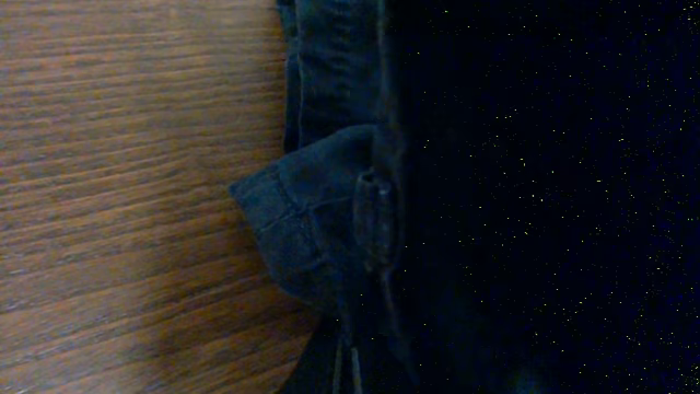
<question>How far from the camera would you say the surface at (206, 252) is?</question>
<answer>Close to 9.0 centimetres.</answer>
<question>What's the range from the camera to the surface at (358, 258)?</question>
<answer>10.0 centimetres.</answer>
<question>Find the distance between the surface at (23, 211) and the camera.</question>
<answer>Depth: 7.7 centimetres.</answer>
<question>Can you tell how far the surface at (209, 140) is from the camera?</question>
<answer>Maybe 9.3 centimetres.</answer>
